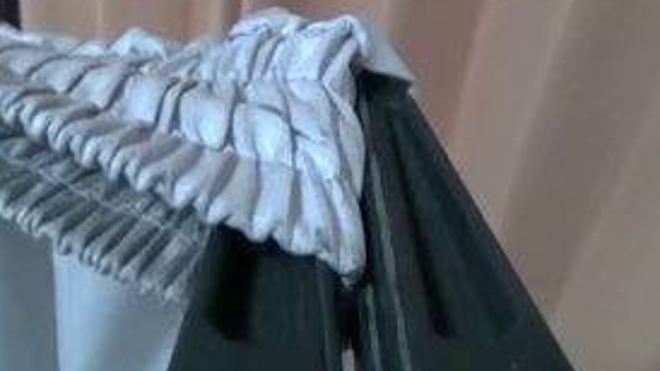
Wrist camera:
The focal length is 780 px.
Q: The spot at [596, 205] is how far from the camera? Use millimetres. Number only.
A: 937
Q: distance from camera to the spot at [617, 78]? Use millimetres. Number only.
A: 836
Q: Depth estimate for the spot at [564, 97], please. Use millimetres. Number only.
A: 874
Q: Determine whether the spot at [579, 85] is located at a distance greater than 1000 millimetres from the camera. Write 1 for yes and 0 for no.
A: 0
Q: Looking at this photo, what's the depth of the spot at [499, 25]? Use millimetres. Number only.
A: 850
Q: Tell me the distance from the viewpoint to the spot at [613, 73]. Use millimetres. Number only.
A: 835
